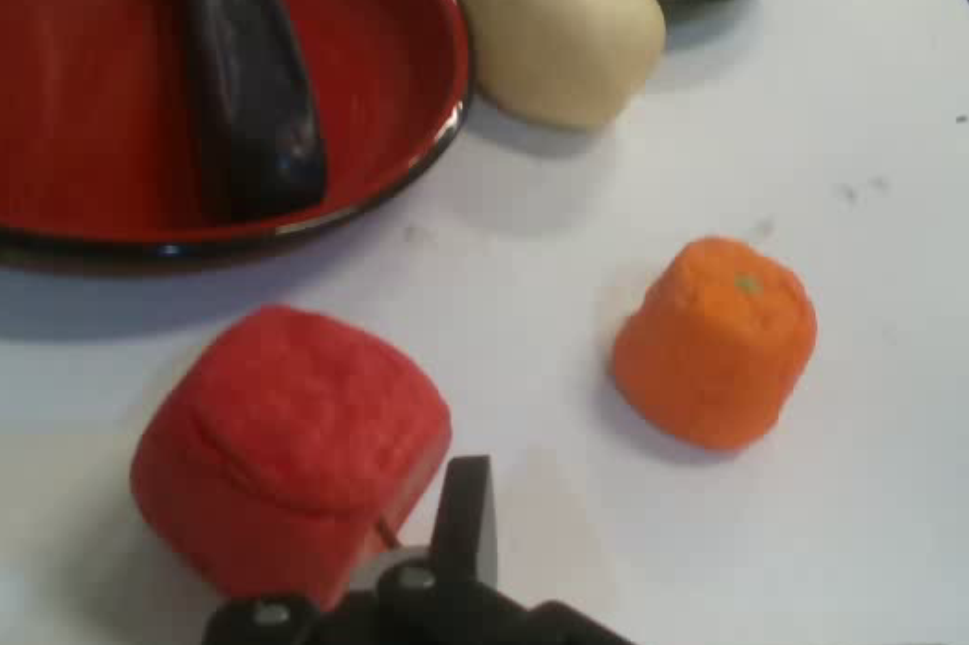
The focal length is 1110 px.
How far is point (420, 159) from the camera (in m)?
0.38
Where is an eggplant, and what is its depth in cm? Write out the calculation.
Position in the image: (261, 148)
Edge pixels: (187, 41), (288, 20)
Size in the image = √((288 − 187)² + (41 − 20)²) = 103 px
Real size ≈ 3.6 cm
Depth = focal length × real size ÷ size in the image = 1110 × 3.6 ÷ 103 = 38.8 cm
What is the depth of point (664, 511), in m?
0.35
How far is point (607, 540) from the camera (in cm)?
34.1
